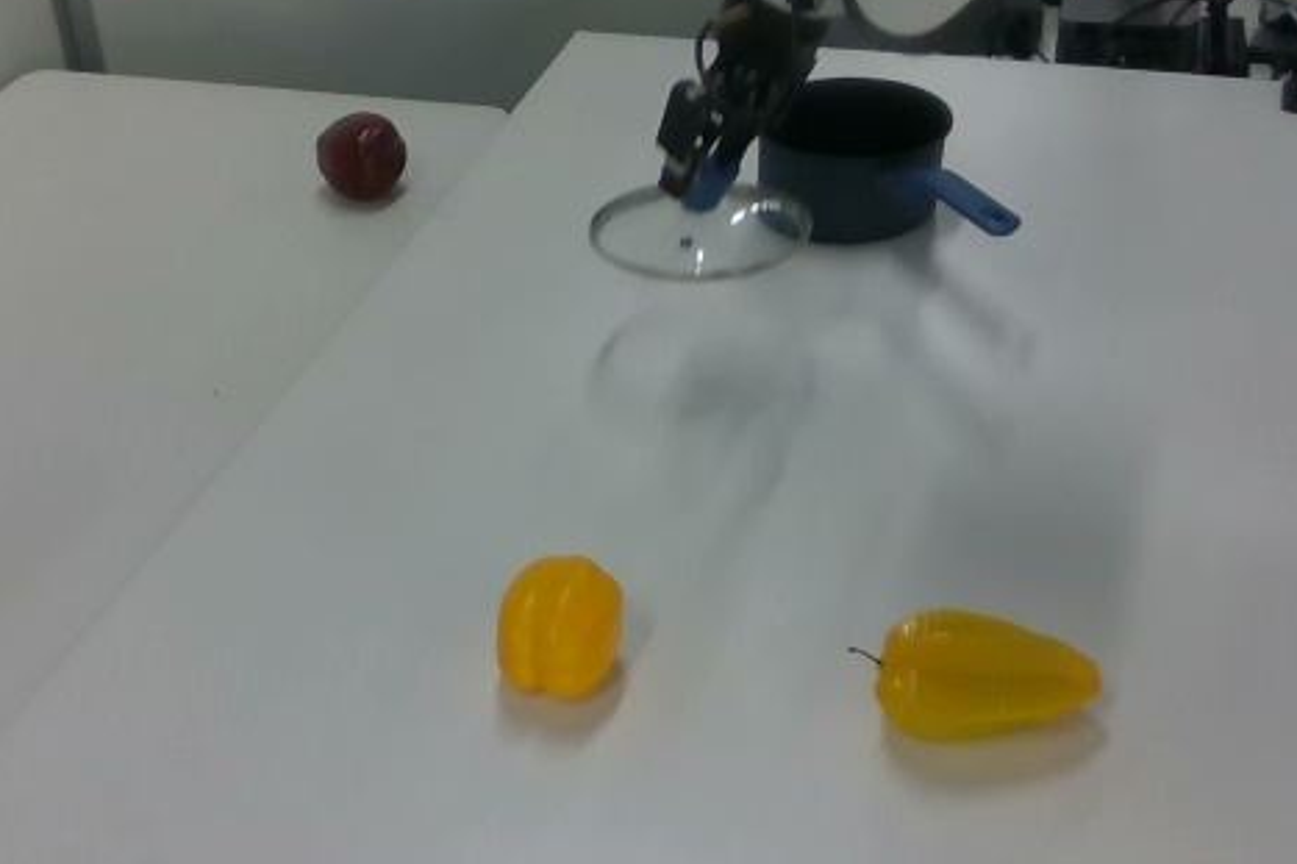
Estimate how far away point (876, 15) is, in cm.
99.7
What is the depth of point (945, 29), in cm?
98.5
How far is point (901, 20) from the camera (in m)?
0.99
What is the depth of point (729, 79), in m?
1.17
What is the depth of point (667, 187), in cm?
124.7
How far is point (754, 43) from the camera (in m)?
1.15
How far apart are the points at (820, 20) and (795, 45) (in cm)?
2.4
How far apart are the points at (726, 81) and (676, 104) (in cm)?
3.7
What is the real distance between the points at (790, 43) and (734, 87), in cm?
5.3
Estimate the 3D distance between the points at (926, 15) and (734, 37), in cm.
19.9
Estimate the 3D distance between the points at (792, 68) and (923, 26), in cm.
18.2
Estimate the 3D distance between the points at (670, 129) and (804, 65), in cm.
10.2
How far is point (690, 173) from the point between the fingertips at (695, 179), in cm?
4.5
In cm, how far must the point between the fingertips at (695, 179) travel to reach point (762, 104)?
8.1
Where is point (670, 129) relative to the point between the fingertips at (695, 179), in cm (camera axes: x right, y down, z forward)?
-2.7, -2.1, -7.6
